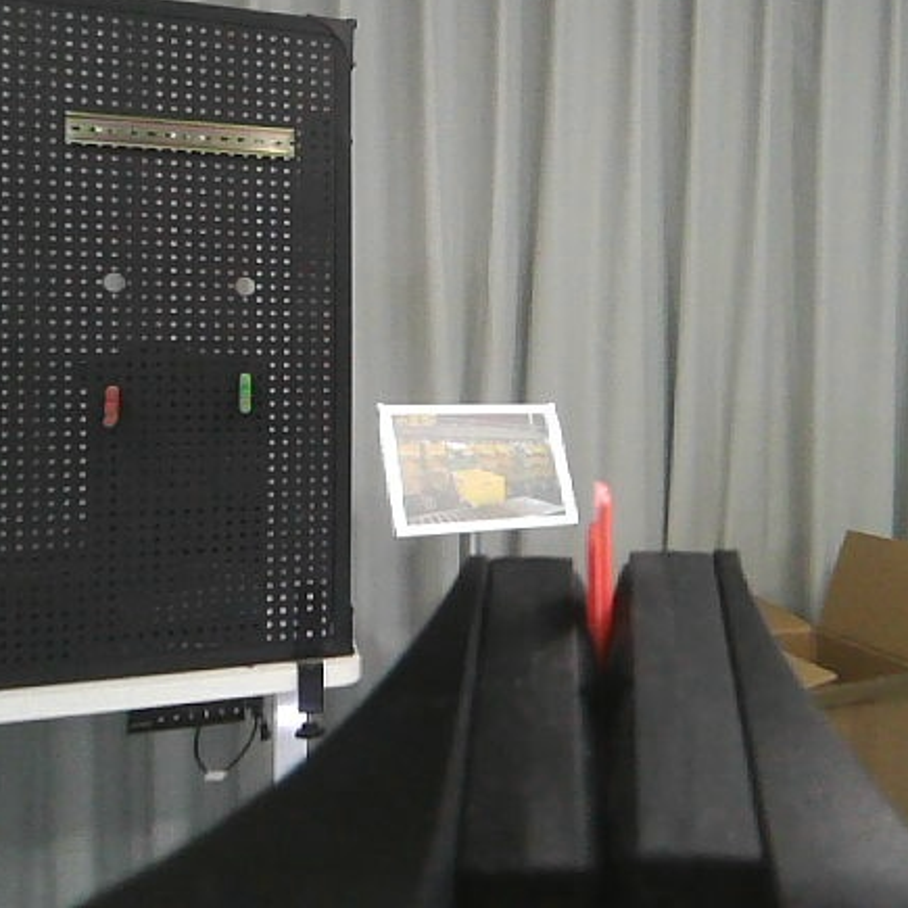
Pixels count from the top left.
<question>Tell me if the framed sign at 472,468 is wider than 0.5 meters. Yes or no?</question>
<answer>no</answer>
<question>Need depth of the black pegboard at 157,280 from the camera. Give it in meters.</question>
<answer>1.22 meters</answer>
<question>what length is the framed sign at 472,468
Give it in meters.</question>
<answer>0.30 meters</answer>
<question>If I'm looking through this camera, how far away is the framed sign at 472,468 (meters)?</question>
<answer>1.58 meters</answer>
